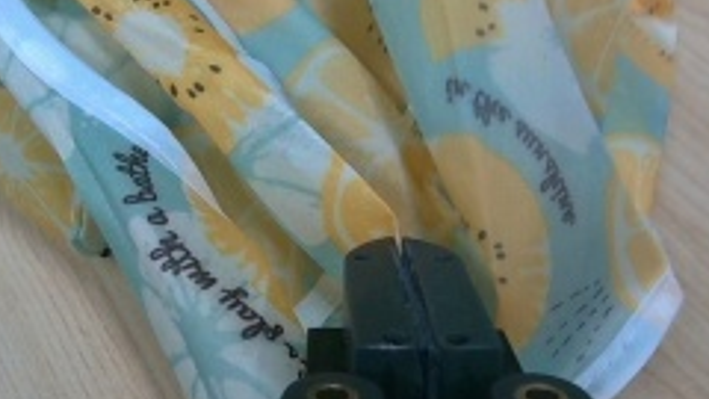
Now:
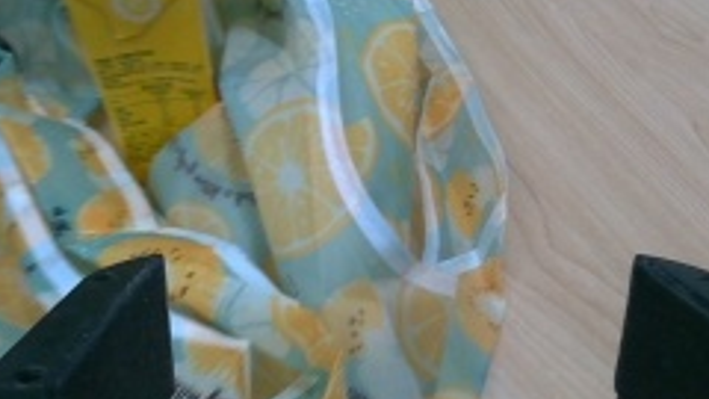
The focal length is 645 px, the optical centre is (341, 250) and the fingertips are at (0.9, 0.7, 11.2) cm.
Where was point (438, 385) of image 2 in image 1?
[605, 125]
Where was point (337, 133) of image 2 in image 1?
out of view
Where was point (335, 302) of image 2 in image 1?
out of view
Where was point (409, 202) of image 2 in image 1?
out of view
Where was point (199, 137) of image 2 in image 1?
out of view
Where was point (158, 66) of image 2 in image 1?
out of view
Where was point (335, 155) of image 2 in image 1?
out of view
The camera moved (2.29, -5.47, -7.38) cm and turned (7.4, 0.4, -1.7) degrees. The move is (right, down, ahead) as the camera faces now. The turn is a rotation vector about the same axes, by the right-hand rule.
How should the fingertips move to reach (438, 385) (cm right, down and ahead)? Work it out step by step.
Match in image 1: (605, 125)
Lens distortion: small
Without the rotation = (605, 125) rotated by (-7.4, -0.4, 1.7) degrees = (598, 218)
Shift in y = 218 - 385 = -167 px
Pixels from centre = 218 - 250 = -32 px
Depth = (focal length * move down - pixels from centre * move ahead) / shift = (645 * (-5.47) - (-32) * (-7.38)) / (-167) = (-3528.15 - 236.16) / (-167) = -3764.31 / (-167) = 22.5 cm
Right of the camera = (x - centre x) * depth / focal length = (438 - 341) * 22.5 / 645 = 3.4 cm
Down from the camera = (y - centre y) * depth / focal length = (385 - 250) * 22.5 / 645 = 4.7 cm
Offset = (right, down, depth) - fingertips = (3.4, 4.7, 22.5) - (0.9, 0.7, 11.2) = (2.5, 4.0, 11.3) cm
Is that point where the fingertips would close? no
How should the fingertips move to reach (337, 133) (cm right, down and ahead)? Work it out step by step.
Match in image 1: out of view, so can't triangulate
Depth ~ 20.3 cm
Right of the camera = (x - centre x) * depth / focal length = (337 - 341) * 20.3 / 645 = -0.1 cm
Down from the camera = (y - centre y) * depth / focal length = (133 - 250) * 20.3 / 645 = -3.7 cm
Offset = (right, down, depth) - fingertips = (-0.1, -3.7, 20.3) - (0.9, 0.7, 11.2) = (-1.0, -4.4, 9.1) cm
Is that point where the fingertips would close? no
